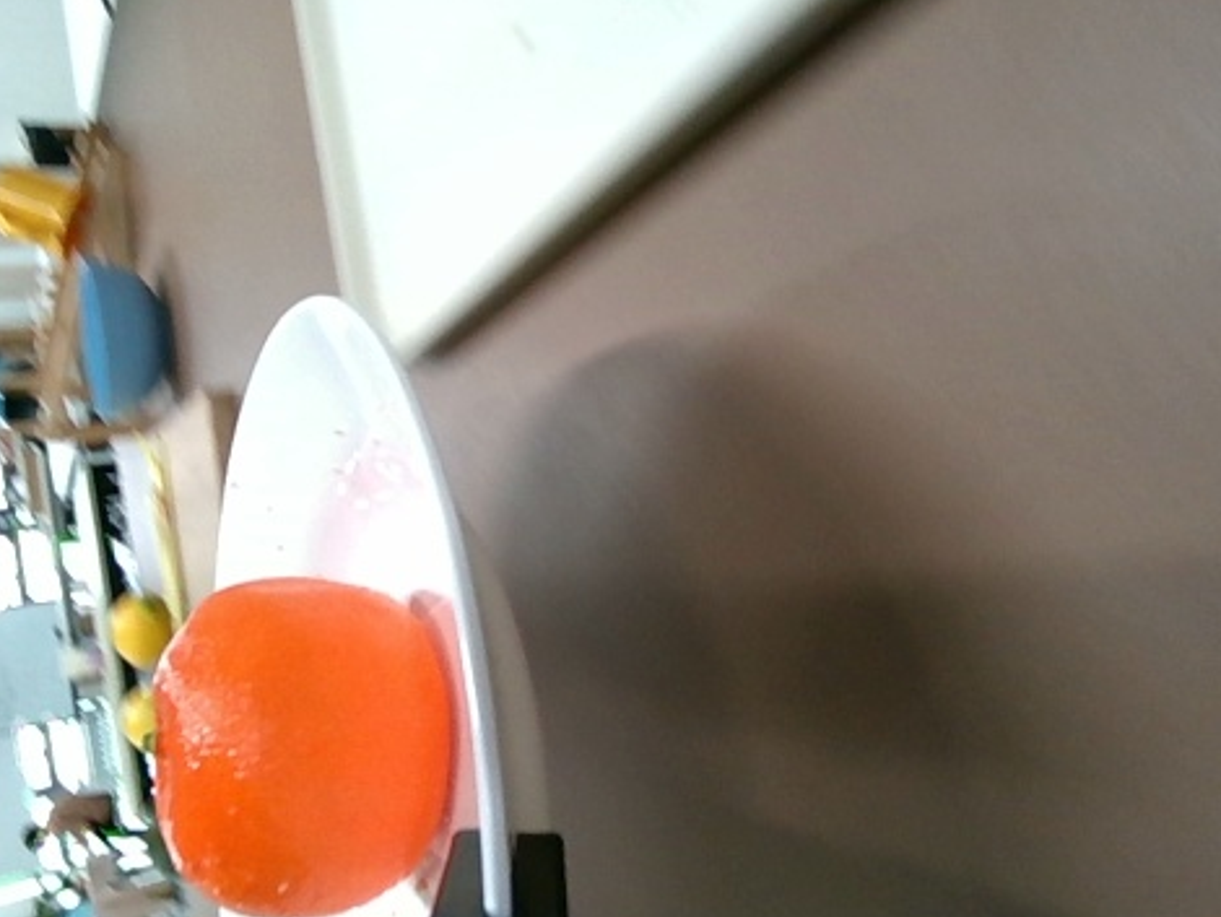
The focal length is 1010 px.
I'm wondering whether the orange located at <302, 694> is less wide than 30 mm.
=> no
